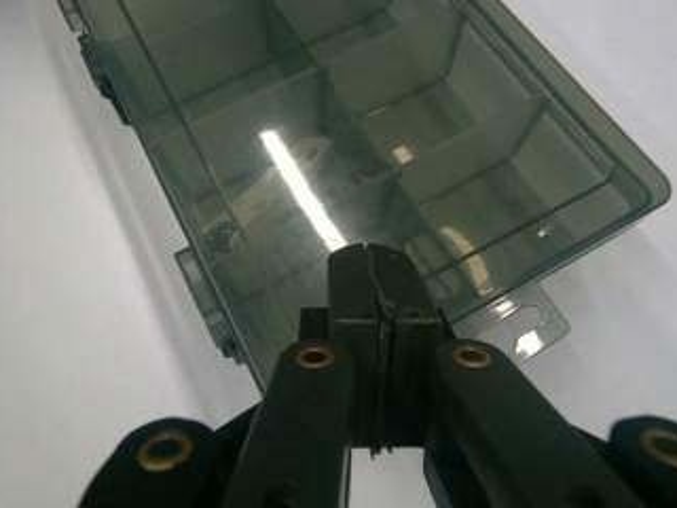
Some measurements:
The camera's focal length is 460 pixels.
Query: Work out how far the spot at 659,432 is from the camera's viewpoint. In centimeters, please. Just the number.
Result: 5.8
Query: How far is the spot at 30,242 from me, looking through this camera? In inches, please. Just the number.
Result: 7.2
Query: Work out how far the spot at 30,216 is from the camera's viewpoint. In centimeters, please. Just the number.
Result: 18.6
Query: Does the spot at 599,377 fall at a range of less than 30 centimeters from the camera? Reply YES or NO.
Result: YES
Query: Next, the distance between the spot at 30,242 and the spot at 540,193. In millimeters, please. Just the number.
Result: 207
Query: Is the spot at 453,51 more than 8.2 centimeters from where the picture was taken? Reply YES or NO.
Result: YES
